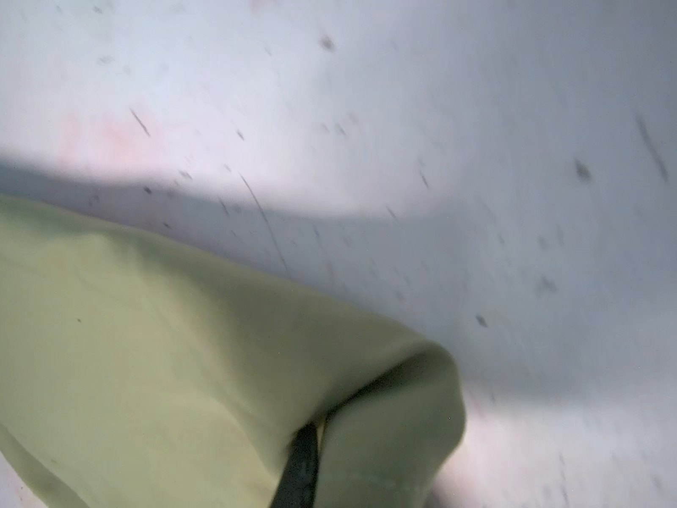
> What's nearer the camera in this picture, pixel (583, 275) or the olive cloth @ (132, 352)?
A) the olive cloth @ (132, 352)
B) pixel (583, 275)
B)
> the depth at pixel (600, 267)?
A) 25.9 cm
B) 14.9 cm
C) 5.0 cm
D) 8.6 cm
D)
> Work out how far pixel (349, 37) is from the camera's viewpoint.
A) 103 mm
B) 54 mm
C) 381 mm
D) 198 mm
A)
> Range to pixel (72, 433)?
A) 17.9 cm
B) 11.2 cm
A)
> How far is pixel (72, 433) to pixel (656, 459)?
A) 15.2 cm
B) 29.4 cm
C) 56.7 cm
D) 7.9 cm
B)
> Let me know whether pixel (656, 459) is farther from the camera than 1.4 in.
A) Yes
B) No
A)
